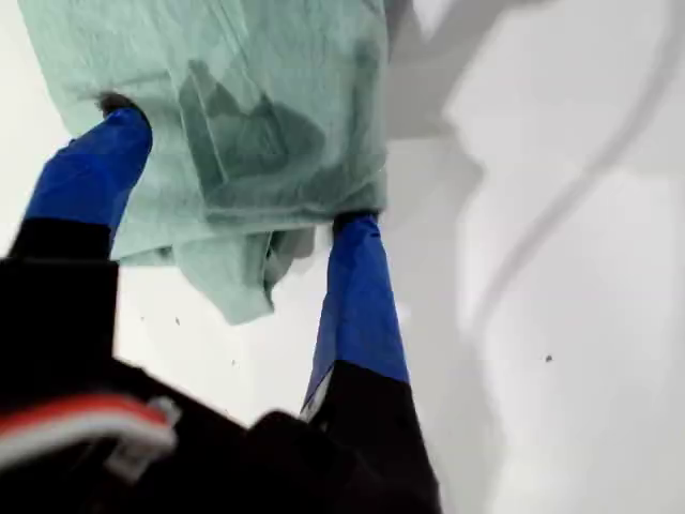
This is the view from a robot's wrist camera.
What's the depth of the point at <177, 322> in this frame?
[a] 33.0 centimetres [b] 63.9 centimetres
a
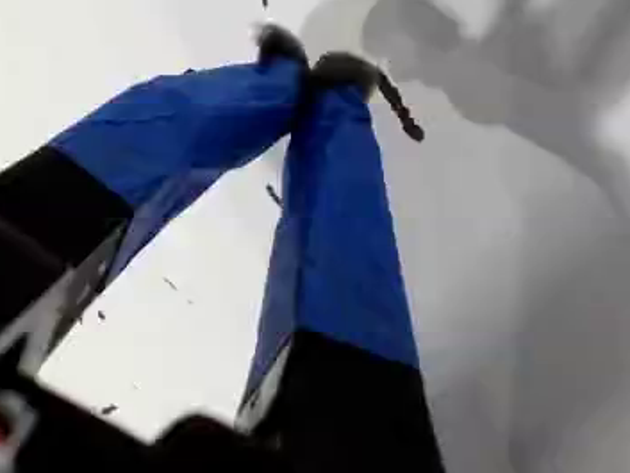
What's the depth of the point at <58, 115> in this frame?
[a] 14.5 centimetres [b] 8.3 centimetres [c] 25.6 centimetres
c
